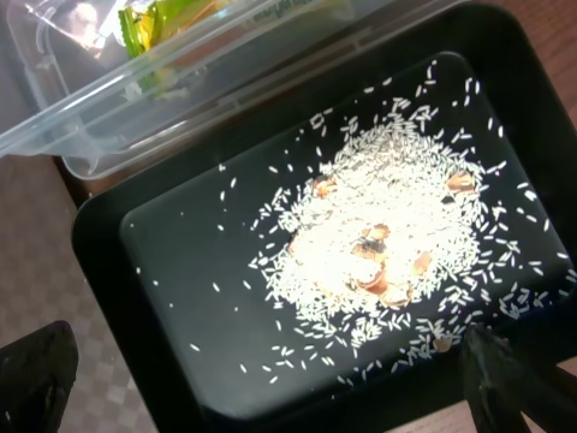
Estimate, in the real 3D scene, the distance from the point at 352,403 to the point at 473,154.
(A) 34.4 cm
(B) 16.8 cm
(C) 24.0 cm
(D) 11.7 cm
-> B
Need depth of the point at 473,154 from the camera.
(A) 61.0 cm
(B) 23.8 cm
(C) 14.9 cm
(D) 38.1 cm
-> B
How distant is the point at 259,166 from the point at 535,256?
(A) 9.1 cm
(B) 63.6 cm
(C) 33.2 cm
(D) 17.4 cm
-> D
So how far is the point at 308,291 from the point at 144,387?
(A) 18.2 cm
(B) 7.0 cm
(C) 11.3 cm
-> C
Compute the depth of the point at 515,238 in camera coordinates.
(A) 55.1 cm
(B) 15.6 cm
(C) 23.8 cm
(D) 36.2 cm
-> C
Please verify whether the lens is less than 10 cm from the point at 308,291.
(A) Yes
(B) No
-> B
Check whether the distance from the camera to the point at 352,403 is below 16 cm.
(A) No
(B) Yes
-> A
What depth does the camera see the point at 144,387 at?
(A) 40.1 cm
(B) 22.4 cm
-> B
